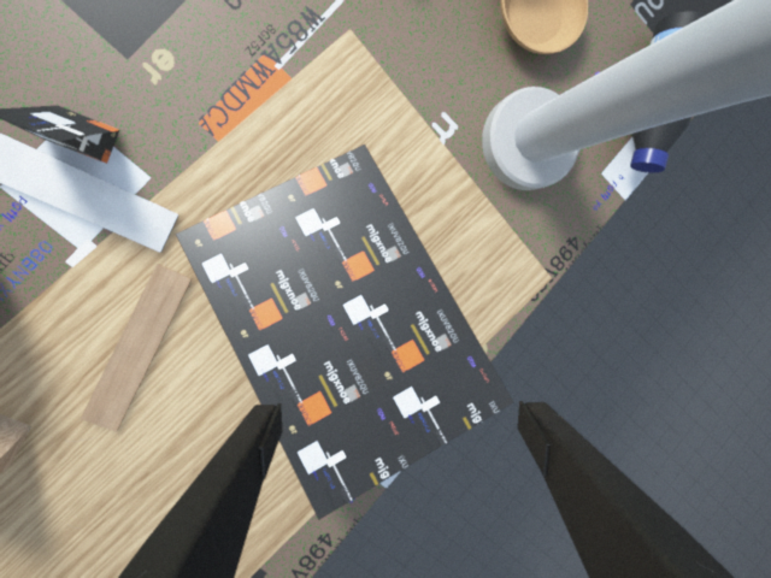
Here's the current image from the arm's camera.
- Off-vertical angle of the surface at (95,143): 0 deg
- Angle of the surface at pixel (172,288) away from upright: 90 deg
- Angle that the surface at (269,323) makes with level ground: 17 deg
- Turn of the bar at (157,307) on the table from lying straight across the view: 64 deg
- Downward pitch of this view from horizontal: 77 deg
